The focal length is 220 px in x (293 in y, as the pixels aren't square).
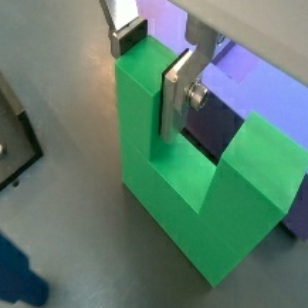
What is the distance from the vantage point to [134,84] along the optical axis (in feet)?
0.422

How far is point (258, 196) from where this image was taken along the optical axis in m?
0.102

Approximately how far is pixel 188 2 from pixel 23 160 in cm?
18.3

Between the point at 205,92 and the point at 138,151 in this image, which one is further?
the point at 138,151

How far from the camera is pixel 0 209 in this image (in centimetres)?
18.1

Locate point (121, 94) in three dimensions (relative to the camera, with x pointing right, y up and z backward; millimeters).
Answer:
(-21, 29, -143)

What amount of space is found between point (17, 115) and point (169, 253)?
145mm

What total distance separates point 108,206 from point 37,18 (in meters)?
0.237

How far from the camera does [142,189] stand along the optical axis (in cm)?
18.6

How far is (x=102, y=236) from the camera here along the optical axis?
0.180 metres

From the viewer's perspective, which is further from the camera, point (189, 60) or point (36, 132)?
point (36, 132)

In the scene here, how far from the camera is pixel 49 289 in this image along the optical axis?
6.29 inches

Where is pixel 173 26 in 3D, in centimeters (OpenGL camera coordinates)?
(1.9, 9.5, -22.0)

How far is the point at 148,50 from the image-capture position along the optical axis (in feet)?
0.455

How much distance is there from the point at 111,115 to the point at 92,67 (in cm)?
6.3

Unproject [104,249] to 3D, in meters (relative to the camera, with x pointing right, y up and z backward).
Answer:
(-0.040, -0.058, -0.176)

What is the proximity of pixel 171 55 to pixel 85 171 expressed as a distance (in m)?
0.115

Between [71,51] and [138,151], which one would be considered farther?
[71,51]

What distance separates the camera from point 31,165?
0.201m

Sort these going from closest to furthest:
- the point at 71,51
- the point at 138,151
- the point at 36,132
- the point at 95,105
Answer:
the point at 138,151
the point at 36,132
the point at 95,105
the point at 71,51

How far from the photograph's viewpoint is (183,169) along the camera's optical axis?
16.0 centimetres

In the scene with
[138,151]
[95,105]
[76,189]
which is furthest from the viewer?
[95,105]

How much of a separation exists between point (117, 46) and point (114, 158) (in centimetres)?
9.6
